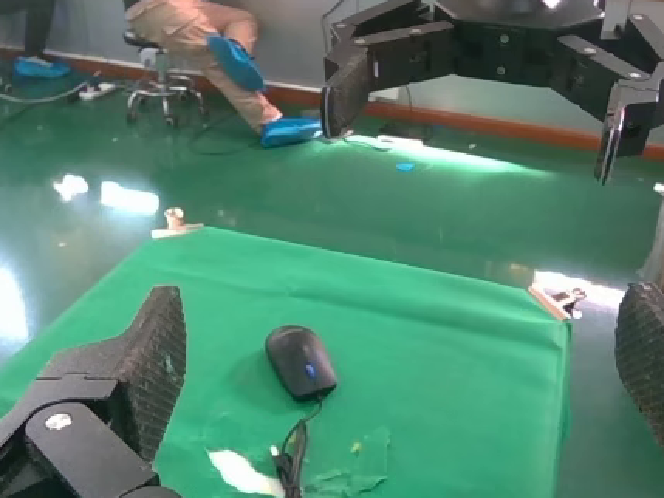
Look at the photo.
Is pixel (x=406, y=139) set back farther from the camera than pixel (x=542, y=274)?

yes

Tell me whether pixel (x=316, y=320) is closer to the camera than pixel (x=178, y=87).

yes

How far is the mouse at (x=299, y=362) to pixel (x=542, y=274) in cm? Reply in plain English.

Looks like 147 cm.

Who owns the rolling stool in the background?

The photo doesn't show who owns the stool, so I can't tell.

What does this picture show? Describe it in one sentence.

A wired computer mouse lies on a green cloth held by metal clips, with black robotic grippers around it and people wearing blue shoe covers in the background.

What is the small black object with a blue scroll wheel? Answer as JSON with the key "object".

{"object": "computer mouse"}

